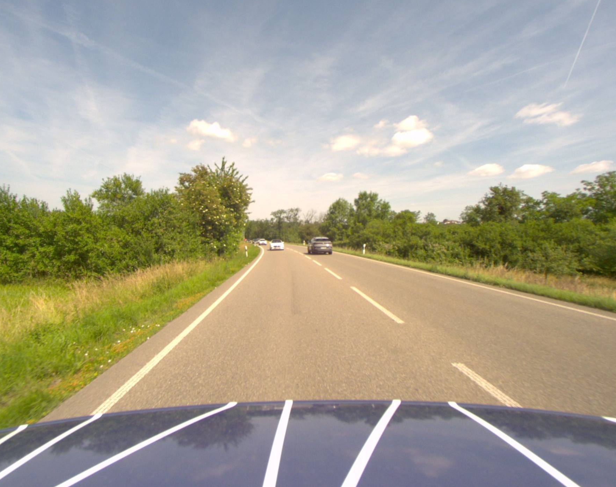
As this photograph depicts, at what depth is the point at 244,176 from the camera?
30.2 metres

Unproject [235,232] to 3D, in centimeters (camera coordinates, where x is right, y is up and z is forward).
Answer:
(-609, 88, 2564)

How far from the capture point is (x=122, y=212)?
16.2 meters

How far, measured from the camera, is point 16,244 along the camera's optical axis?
1391 cm

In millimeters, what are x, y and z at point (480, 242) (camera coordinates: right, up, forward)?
(18054, 152, 34951)

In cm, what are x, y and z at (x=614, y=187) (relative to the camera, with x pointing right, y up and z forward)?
(3689, 672, 4098)

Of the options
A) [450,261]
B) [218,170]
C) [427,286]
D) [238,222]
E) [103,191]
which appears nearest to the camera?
[427,286]

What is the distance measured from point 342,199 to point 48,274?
202 feet

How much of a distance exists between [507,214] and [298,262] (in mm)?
31125

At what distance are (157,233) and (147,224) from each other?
718 millimetres

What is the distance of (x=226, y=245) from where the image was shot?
76.3 feet

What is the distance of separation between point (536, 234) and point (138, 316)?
39248 mm

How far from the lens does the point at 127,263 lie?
15314mm

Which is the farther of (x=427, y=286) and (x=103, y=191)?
(x=103, y=191)

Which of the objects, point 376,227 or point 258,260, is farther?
point 376,227

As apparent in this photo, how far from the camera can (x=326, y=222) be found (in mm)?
72376

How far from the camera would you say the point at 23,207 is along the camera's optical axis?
49.3 feet

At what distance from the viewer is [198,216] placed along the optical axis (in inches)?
781

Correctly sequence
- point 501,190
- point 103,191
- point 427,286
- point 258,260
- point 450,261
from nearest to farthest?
point 427,286 < point 103,191 < point 258,260 < point 450,261 < point 501,190

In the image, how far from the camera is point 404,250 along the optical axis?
35.6 metres

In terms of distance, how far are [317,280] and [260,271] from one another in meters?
4.76

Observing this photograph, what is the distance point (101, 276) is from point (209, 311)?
36.9ft

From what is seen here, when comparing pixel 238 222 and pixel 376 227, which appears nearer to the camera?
pixel 238 222
